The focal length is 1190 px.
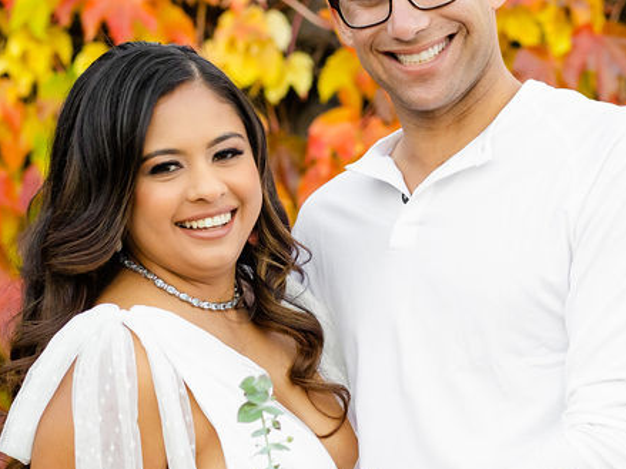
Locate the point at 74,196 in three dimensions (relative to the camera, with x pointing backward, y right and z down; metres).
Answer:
(-2.05, -0.41, -0.07)

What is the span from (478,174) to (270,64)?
1434 millimetres

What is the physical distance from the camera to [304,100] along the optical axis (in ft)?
11.8

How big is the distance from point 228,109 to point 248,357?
440mm

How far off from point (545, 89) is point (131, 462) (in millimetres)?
1029

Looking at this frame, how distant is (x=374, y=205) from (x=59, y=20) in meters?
1.55

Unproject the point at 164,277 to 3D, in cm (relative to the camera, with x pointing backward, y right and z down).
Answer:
(-211, -26, 8)

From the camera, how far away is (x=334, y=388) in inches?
85.6

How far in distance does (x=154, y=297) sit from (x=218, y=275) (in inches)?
5.3

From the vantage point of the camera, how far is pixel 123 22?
10.9 feet

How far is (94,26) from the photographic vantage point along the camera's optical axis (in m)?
3.33

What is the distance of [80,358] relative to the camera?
1.82 meters

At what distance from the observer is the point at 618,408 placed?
1.78 metres

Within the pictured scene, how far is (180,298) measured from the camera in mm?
2102

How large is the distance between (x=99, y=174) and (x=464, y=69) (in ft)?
2.23

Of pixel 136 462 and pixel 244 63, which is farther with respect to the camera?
pixel 244 63

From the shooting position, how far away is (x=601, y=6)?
3.44 metres

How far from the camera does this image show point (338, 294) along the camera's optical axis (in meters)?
2.26

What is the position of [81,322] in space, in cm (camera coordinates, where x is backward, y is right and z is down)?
(-185, -36, 14)
